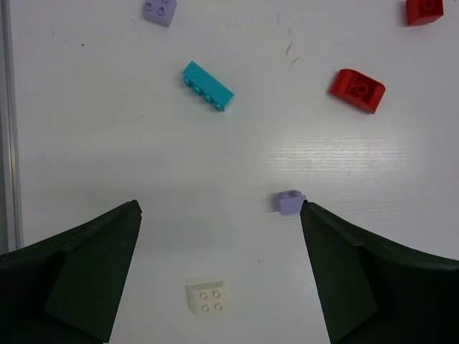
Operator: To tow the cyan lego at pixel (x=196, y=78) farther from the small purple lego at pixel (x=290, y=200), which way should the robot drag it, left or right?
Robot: left
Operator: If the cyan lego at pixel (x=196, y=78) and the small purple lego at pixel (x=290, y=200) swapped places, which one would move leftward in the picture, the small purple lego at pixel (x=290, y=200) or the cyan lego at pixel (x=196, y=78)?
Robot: the small purple lego
